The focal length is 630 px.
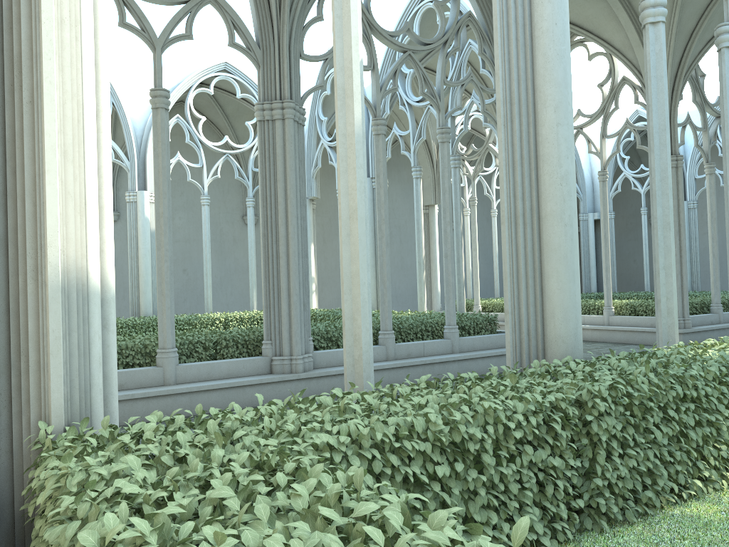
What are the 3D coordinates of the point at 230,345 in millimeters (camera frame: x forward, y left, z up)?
(8688, 1847, -994)

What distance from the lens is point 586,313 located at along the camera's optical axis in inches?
639

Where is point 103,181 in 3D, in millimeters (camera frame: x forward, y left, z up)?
(3198, 1322, 467)

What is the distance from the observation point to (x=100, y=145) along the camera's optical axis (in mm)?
3197

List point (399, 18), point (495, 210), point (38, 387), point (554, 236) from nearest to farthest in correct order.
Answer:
point (38, 387), point (554, 236), point (399, 18), point (495, 210)

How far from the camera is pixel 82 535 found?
1547 mm

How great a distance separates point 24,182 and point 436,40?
877 cm

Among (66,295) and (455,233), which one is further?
(455,233)

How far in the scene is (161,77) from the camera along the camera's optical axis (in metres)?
8.02

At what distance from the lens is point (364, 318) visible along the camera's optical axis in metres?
3.96

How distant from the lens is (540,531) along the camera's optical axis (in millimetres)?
3198

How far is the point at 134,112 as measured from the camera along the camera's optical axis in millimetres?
16453

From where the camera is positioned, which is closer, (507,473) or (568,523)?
(507,473)

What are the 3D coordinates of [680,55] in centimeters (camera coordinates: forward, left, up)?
(1337, -670, 462)

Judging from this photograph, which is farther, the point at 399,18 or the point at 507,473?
the point at 399,18

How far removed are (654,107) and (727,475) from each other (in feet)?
10.7

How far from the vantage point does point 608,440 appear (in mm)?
3575

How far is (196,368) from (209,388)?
414 mm

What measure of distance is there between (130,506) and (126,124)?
611 inches

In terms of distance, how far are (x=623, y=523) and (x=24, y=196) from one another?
3.64m

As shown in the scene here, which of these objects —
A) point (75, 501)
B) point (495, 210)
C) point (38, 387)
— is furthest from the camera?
point (495, 210)

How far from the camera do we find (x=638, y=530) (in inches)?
139

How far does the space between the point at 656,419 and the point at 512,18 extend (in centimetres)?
302
